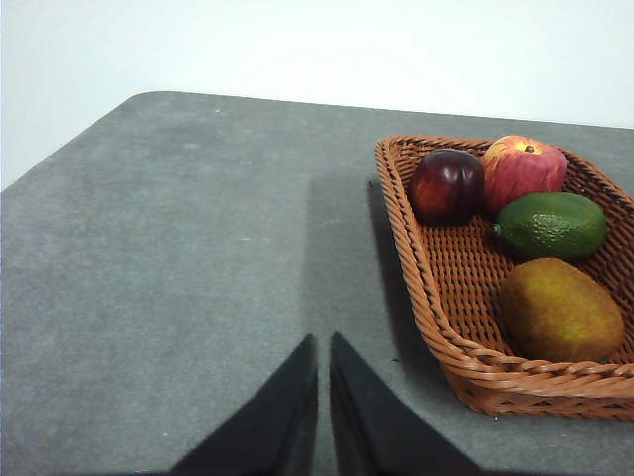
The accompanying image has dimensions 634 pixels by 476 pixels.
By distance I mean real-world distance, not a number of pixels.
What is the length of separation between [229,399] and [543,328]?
176mm

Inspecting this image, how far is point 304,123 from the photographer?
624 mm

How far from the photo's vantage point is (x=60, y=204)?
39.2 centimetres

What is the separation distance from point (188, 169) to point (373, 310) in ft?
0.889

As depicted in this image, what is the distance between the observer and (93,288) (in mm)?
305

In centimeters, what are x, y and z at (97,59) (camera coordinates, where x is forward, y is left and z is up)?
(66.0, 33.1, 26.2)

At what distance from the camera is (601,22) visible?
0.644 metres

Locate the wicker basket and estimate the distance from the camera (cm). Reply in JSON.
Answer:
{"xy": [446, 288], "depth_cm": 32.2}

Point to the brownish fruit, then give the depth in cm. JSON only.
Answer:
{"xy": [561, 309], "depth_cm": 24.8}

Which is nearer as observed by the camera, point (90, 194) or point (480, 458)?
point (480, 458)

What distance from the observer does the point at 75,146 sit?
49.7 cm

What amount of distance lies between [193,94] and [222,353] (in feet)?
1.763

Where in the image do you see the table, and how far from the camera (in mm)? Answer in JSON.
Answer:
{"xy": [177, 258], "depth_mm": 340}

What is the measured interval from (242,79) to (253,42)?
0.057 meters

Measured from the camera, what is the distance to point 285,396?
8.9 centimetres

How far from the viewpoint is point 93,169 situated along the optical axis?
0.453 metres

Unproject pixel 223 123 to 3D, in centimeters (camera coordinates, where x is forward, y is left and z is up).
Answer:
(59.8, 13.4, 15.3)

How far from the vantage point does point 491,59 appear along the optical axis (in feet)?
2.204

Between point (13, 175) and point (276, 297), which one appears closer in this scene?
point (276, 297)

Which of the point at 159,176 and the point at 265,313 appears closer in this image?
the point at 265,313
